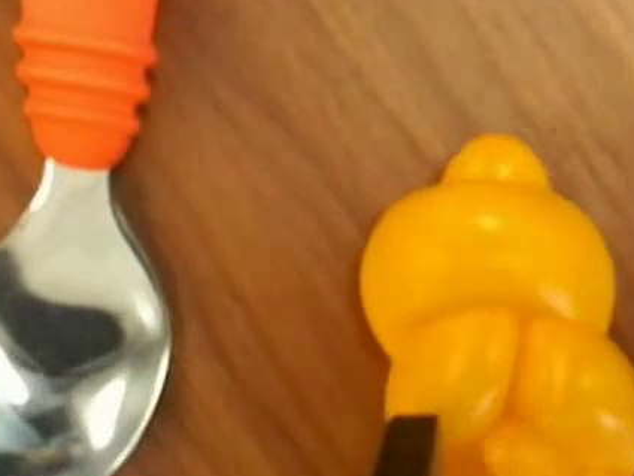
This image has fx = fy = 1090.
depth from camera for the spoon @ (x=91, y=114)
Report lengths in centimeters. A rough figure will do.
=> 18 cm
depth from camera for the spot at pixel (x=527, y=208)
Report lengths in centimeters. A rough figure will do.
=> 17 cm
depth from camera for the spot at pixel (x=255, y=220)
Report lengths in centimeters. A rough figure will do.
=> 19 cm
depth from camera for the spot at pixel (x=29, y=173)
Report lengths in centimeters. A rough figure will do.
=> 19 cm
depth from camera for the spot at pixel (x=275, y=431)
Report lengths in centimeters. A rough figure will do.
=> 19 cm
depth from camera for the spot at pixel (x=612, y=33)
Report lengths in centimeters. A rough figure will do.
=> 18 cm
